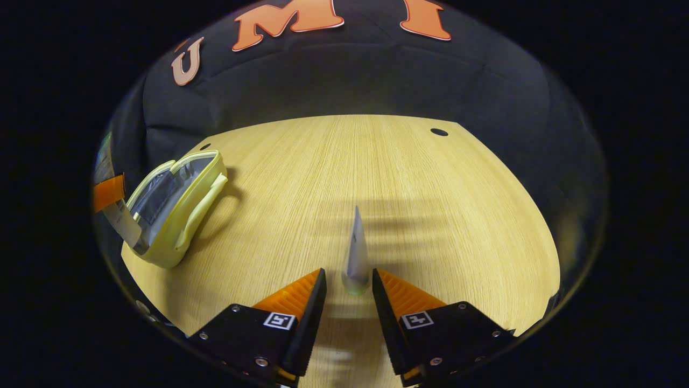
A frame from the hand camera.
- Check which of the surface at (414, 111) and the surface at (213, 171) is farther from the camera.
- the surface at (414, 111)
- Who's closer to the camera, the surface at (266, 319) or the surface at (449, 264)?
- the surface at (266, 319)
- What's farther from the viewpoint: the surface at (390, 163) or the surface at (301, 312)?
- the surface at (390, 163)
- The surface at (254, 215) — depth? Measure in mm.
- about 247 millimetres
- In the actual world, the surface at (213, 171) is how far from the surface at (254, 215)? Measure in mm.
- about 126 millimetres
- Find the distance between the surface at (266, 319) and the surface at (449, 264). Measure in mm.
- about 196 millimetres
